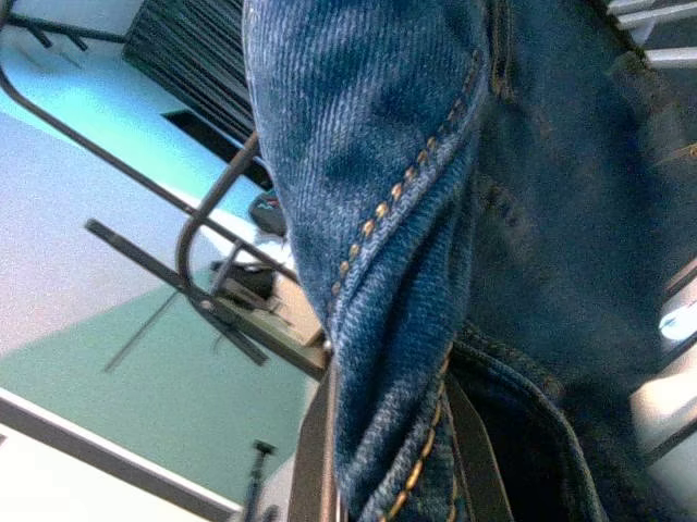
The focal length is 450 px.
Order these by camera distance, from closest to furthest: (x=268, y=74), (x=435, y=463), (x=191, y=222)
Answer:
(x=435, y=463) → (x=268, y=74) → (x=191, y=222)

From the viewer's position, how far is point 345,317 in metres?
0.066

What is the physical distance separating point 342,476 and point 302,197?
46 millimetres

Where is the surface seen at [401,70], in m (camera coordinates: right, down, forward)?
(0.008, -0.032, 0.075)

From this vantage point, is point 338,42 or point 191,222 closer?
point 338,42

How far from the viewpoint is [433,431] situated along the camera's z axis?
6.2 cm

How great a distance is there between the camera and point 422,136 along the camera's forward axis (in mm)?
74

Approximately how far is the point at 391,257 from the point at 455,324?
1.4cm

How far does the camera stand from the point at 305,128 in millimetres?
79

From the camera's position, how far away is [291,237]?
0.085m

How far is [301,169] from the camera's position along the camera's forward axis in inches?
3.13

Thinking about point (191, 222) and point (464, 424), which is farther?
point (191, 222)

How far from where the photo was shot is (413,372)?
63 millimetres

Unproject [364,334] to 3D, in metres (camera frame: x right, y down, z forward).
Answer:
(0.002, 0.011, 0.064)

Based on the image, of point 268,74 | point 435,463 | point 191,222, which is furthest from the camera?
point 191,222

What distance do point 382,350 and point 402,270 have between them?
1.2 cm

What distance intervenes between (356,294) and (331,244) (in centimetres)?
1.1

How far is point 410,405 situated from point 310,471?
0.018 meters

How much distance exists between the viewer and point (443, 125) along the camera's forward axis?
76 mm

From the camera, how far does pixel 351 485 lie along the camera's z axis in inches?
2.44

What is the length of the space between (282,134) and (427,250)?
0.035m

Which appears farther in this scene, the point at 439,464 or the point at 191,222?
the point at 191,222

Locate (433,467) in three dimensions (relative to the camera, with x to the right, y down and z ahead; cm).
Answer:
(1.1, 2.9, 6.0)
